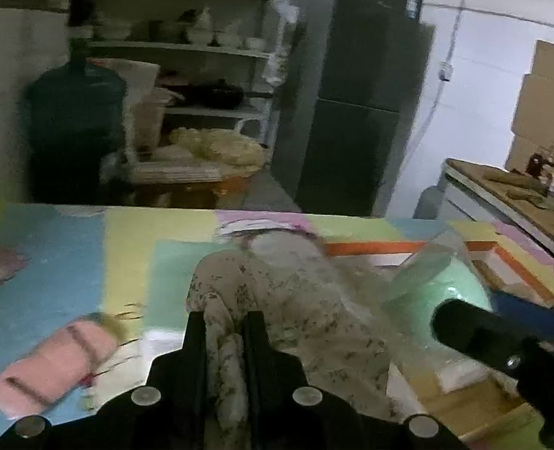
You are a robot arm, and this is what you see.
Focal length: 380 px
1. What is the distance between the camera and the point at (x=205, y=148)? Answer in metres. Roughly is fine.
It's about 1.29 metres away.
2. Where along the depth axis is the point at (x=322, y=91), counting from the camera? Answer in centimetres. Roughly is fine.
Its depth is about 188 centimetres.
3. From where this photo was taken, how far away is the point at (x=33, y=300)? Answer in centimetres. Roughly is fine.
That's 26 centimetres.
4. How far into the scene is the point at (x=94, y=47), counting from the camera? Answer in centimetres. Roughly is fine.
160 centimetres or so.
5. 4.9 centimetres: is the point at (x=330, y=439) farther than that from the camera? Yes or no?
yes
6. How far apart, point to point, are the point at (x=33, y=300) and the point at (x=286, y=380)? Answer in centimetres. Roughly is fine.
Around 27 centimetres, point to point.
